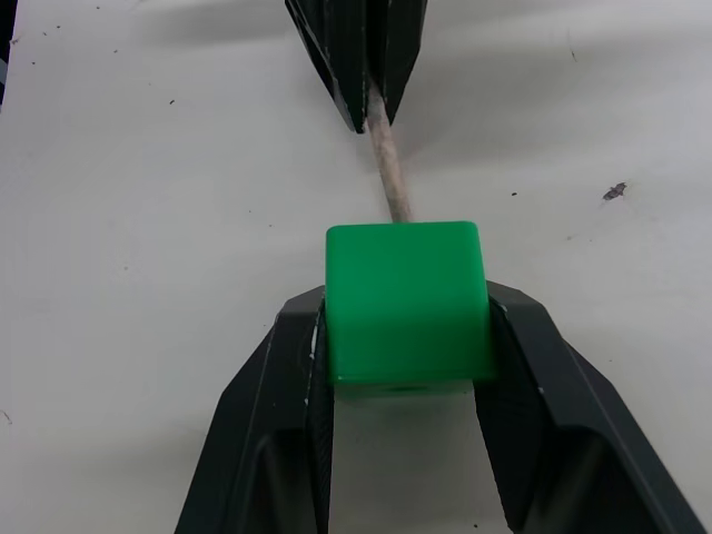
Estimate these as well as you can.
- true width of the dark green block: 1.1 in
